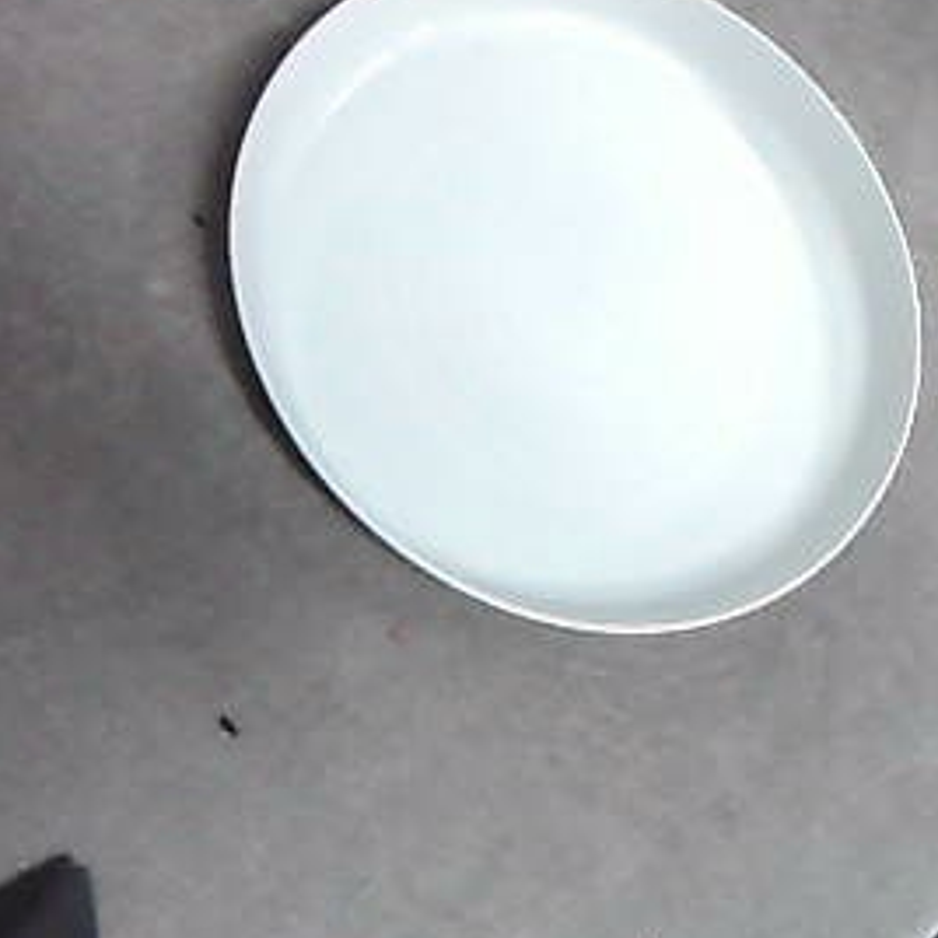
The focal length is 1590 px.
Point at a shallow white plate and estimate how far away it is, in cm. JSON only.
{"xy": [579, 295], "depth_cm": 42.1}
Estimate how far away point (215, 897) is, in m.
0.35
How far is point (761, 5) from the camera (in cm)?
47.6
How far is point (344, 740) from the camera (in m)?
0.37
